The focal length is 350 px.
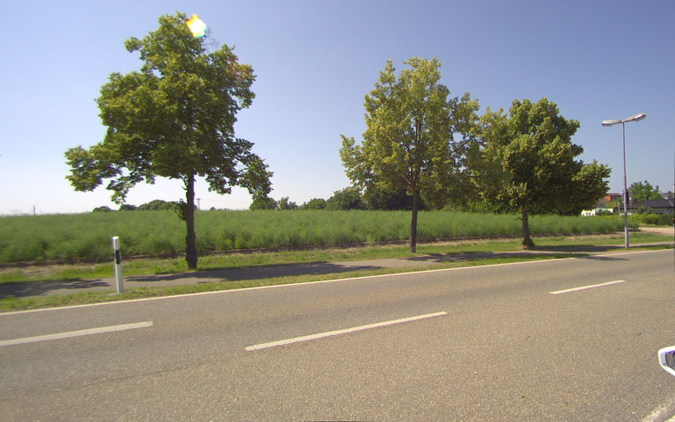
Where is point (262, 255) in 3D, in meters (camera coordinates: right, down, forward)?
(-3.95, 2.07, 17.58)

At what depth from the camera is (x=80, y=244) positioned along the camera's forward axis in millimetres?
16504

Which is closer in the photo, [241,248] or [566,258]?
[566,258]

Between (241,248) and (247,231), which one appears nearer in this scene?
(241,248)

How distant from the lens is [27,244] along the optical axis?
626 inches

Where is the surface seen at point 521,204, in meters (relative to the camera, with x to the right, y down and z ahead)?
(10.09, -0.50, 19.31)

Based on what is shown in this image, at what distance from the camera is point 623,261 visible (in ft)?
36.8

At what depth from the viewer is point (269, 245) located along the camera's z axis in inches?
814

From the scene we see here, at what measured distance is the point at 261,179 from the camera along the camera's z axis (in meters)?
13.9

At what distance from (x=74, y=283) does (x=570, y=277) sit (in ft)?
40.4

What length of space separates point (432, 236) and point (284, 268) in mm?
16454

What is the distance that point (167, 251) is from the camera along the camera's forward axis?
63.9ft

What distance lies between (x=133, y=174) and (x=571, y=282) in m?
12.8

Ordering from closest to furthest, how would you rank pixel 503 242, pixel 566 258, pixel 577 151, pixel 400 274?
pixel 400 274 < pixel 566 258 < pixel 577 151 < pixel 503 242

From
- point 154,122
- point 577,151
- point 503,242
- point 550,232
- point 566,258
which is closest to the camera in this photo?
point 154,122

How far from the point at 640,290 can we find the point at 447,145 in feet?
33.7

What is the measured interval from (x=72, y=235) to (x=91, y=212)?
16357 mm

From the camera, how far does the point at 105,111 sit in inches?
376

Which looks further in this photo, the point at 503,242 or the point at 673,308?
the point at 503,242

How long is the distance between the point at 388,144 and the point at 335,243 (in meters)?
8.27

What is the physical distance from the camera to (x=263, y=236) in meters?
20.3

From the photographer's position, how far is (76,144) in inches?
399

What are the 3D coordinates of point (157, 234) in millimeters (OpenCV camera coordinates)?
(-11369, 1236, 21539)
